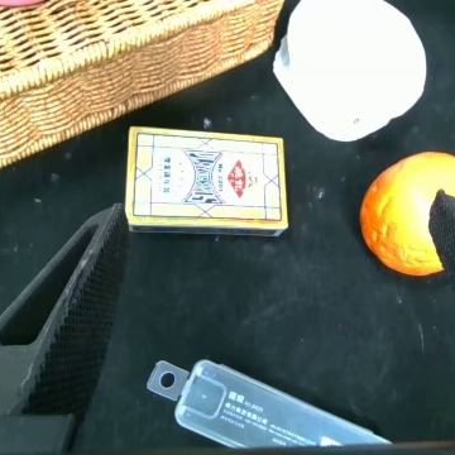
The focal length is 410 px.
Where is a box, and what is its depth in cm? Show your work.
Position in the image: (205, 188)
Edges: (127, 179), (285, 184)
Apparent size = √((285 - 127)² + (184 - 179)²) = 158 px
Real size ≈ 9.5 cm
Depth = focal length · real size / apparent size = 410 · 9.5 / 158 = 24.7 cm
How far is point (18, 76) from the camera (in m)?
0.186
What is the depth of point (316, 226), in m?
0.270
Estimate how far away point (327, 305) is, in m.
0.256
